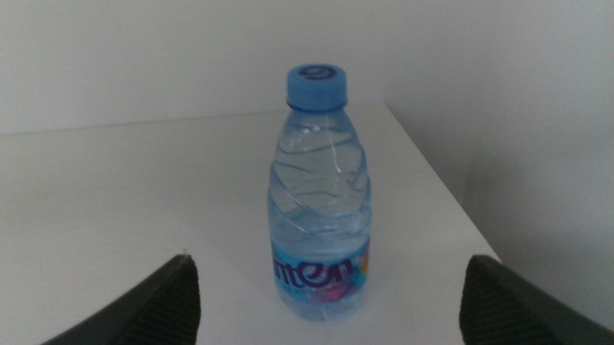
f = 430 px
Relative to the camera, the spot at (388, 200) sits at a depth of 40 cm.
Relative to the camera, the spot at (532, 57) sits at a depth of 48 cm.
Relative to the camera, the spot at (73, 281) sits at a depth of 33 cm.
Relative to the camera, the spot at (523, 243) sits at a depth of 53 cm.
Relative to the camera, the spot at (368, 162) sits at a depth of 46 cm.
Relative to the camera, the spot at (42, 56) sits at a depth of 49 cm.
